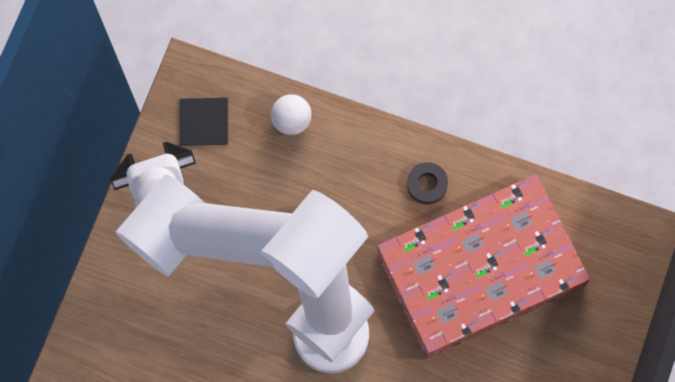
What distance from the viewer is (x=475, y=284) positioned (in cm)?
258.0

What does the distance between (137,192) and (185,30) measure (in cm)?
140.9

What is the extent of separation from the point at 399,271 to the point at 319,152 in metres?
0.257

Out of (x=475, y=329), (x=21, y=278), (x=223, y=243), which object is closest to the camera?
(x=223, y=243)

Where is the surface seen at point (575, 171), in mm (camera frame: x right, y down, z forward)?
(515, -42, 3522)

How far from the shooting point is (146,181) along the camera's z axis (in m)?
2.211

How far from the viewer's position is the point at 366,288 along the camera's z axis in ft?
8.658

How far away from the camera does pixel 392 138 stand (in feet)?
8.870

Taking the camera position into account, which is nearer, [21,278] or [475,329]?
[475,329]

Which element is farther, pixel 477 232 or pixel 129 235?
pixel 477 232

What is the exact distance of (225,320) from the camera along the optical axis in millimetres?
2628

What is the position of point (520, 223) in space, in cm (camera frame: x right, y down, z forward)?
(29.3, 5.2, 260.5)

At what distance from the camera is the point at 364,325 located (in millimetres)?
2588

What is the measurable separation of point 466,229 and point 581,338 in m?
0.255

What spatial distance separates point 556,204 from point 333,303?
59.9 centimetres

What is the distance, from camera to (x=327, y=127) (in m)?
2.709

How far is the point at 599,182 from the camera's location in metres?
3.515
